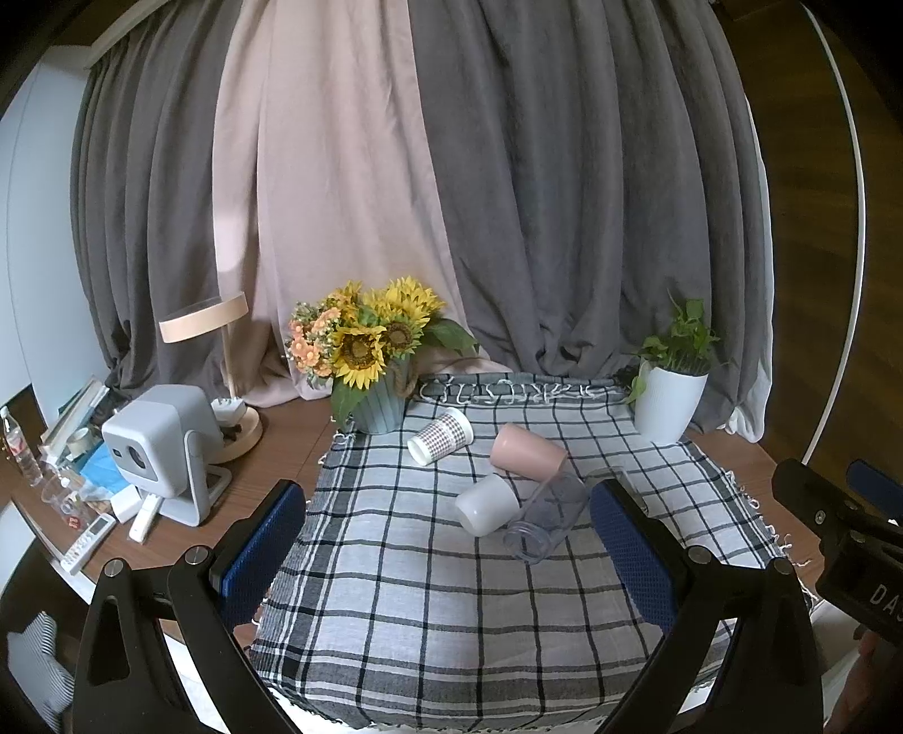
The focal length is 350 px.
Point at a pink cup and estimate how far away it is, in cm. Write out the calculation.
Position in the image: (522, 452)
Edge pixels: (518, 474), (537, 435)
Apparent span = √((537 - 518)² + (474 - 435)²) = 43 px
Actual span ≈ 6.6 cm
Depth = focal length · actual span / apparent span = 350 · 6.6 / 43 = 53.7 cm
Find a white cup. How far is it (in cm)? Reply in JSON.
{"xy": [484, 506], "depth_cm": 40.6}
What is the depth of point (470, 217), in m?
0.599
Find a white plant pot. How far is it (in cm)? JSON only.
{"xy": [666, 406], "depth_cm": 53.5}
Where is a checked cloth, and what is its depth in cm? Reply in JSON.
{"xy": [393, 617], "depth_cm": 31.5}
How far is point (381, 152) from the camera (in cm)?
52.1
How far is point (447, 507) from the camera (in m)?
0.474
